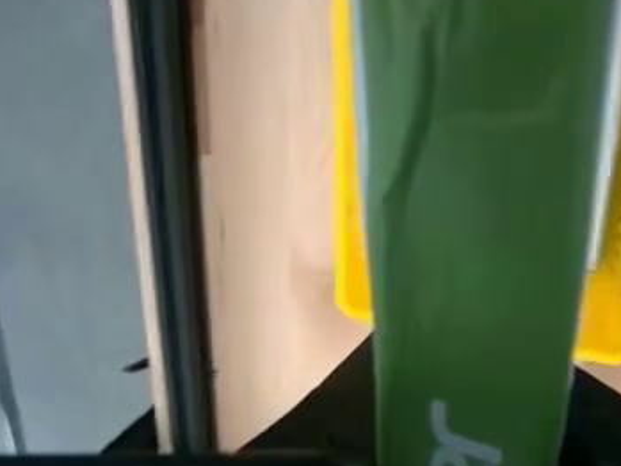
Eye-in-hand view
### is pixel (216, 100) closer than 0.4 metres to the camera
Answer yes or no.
yes

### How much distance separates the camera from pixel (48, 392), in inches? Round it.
78 inches

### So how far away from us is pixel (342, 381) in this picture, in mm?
78 millimetres

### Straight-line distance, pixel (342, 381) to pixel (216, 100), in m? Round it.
0.24 metres

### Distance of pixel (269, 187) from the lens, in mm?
295 millimetres

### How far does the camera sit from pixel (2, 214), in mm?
1786 millimetres

